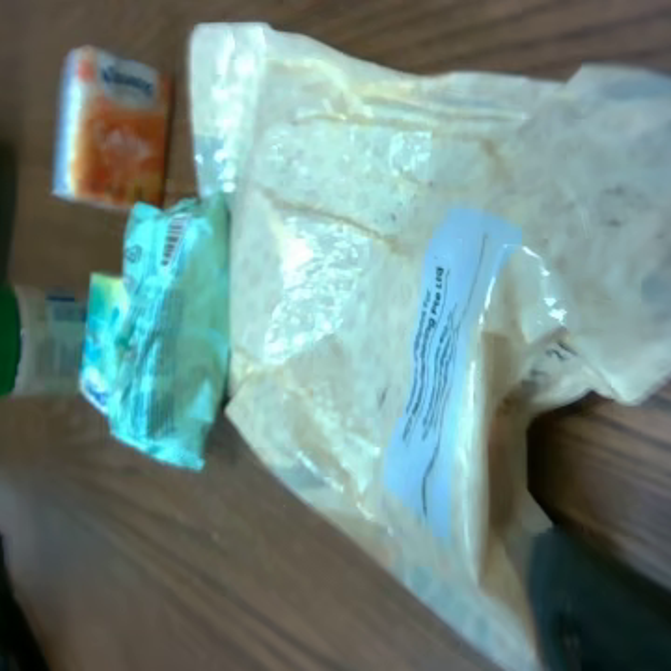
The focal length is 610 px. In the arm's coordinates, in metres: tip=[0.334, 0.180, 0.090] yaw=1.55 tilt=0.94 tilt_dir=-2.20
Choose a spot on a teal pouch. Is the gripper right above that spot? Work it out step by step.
Teal pouch: at (157, 338)
Spot straight below the gripper: (486, 498)
Gap right in the image ≈ -0.160 m
Gap up in the image ≈ 0.041 m
Image right, in the arm's axes = (cos(yaw), sin(yaw)) = (cos(1.55), sin(1.55)) = (0.021, 1.000)
Image up, in the arm's axes = (-sin(yaw), cos(yaw)) = (-1.000, 0.021)
Move = gap right · image right + gap up · image up = -0.160 · (0.021, 1.000) + 0.041 · (-1.000, 0.021) = (-0.044, -0.159) m
Target = tip + move = (0.334, 0.180) + (-0.044, -0.159) = (0.290, 0.021) m
Length of the move = √((-0.044)² + (-0.159)²) = 0.165 m
Lined up (within 0.02 m)? 0.165 ≥ 0.02, so no
